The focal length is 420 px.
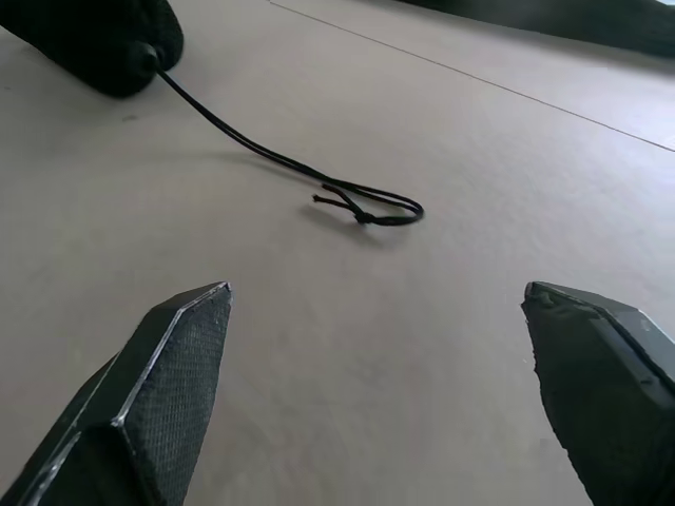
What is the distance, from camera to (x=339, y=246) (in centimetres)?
19.5

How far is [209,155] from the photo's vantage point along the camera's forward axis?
230 mm

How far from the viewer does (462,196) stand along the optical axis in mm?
229

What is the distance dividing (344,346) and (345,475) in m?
0.046

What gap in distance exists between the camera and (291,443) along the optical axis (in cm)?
13.0

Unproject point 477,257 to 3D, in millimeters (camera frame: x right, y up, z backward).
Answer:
(68, -2, -198)

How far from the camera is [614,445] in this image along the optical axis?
0.214 ft

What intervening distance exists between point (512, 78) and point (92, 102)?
316 mm

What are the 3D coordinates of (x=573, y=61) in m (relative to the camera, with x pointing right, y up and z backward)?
(0.218, 0.177, -0.375)

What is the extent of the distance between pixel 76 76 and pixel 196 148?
0.372 feet

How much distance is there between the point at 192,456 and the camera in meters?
0.074

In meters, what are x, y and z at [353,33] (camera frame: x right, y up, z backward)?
(0.017, 0.200, -0.371)

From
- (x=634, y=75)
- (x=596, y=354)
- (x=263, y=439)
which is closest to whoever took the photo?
(x=596, y=354)

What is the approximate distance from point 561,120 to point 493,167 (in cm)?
9.7

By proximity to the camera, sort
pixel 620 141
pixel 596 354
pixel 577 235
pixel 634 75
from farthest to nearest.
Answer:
pixel 634 75, pixel 620 141, pixel 577 235, pixel 596 354

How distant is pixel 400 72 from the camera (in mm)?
328

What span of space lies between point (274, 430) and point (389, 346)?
53 millimetres

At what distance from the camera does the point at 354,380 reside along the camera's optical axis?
14.8 centimetres

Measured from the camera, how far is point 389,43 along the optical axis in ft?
1.191

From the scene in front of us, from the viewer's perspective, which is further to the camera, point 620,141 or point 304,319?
point 620,141

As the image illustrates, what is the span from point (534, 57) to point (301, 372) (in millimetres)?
371

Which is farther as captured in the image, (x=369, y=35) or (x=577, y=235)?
(x=369, y=35)

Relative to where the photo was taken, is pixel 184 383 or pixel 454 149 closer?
pixel 184 383
